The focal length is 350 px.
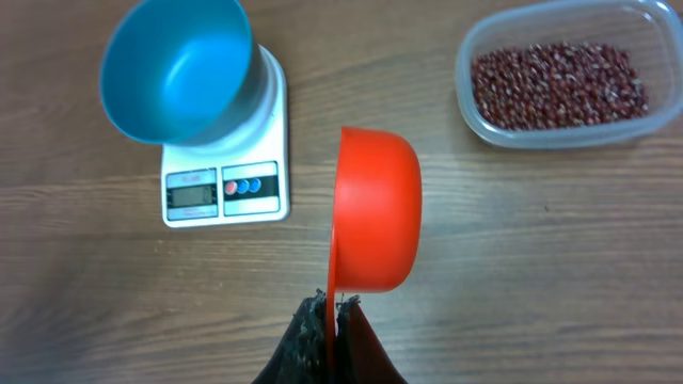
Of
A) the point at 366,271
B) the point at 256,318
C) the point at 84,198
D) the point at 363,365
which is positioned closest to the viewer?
the point at 363,365

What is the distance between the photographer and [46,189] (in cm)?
47.0

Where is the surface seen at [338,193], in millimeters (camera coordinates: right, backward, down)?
(0, -104, 1)

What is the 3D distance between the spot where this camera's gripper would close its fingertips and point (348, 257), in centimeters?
1.9

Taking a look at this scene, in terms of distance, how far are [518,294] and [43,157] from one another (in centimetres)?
62.0

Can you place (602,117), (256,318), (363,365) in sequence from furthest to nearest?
(256,318), (602,117), (363,365)

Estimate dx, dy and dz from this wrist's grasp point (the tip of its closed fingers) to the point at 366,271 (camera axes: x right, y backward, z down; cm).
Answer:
(0.9, -1.5, -0.9)

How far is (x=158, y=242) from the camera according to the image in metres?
0.41

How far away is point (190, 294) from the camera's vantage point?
38.8 centimetres

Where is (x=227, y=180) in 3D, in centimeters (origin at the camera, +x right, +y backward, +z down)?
(-12.2, -38.2, -1.1)

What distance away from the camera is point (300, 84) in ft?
1.33

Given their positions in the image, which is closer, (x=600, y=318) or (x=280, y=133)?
(x=600, y=318)

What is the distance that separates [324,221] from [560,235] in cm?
22.3

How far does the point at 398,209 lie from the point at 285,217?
282 mm

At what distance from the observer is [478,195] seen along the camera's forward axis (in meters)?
0.34

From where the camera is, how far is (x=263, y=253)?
1.236 ft

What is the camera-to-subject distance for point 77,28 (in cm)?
51.9

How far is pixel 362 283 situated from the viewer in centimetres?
11.2

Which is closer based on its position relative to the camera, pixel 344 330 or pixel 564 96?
pixel 344 330

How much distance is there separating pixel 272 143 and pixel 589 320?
338mm

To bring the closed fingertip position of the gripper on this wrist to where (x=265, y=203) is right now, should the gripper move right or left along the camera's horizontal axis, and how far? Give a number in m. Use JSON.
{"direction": "left", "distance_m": 0.078}

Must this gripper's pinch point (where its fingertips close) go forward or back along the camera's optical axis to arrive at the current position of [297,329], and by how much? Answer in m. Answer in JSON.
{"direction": "back", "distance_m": 0.021}

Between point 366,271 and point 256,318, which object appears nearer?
point 366,271

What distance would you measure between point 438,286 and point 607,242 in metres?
0.15

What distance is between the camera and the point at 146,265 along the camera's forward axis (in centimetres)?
40.9

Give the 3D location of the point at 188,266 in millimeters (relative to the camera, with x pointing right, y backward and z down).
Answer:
(-172, -396, 87)

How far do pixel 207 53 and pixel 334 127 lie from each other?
169 mm
